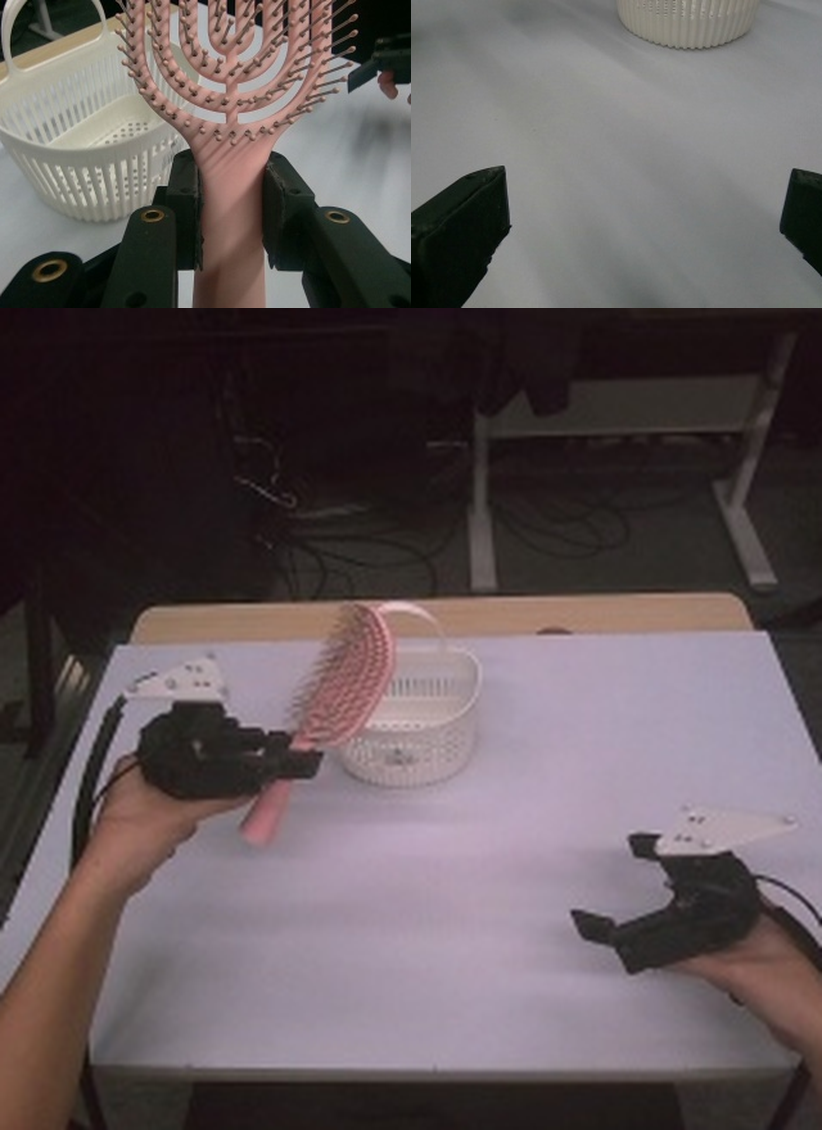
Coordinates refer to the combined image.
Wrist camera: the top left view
Operator: Depth of the surface at (x=336, y=195) minus depth of the surface at (x=148, y=243)? Answer in a sentence.
Robot: The surface at (x=336, y=195) is 239 mm farther back.
Operator: For this image, determine the depth of the brush near (x=233, y=96). Tell me briefly.
Robot: 75 mm or so.
Operator: How far are the brush near (x=233, y=96) and the surface at (x=148, y=243) from each other? Tell me briefly.
Robot: Straight line: 43 mm.
Operator: I'd like the distance from the camera to the surface at (x=16, y=192). Tell me briefly.
Robot: Somewhere near 246 mm.
Operator: Am I right that the surface at (x=60, y=62) is closer to the camera than the surface at (x=321, y=200), or not?
Robot: Yes.
Operator: Estimate the distance from the camera to the surface at (x=97, y=107). Tell me briefly.
Robot: Close to 278 mm.
Operator: So how far away from us is the surface at (x=397, y=170) in this picture? Tell me briefly.
Robot: Approximately 340 mm.
Operator: Please give distance of the surface at (x=97, y=107) from the surface at (x=336, y=195). Tell me briefly.
Robot: 267 mm
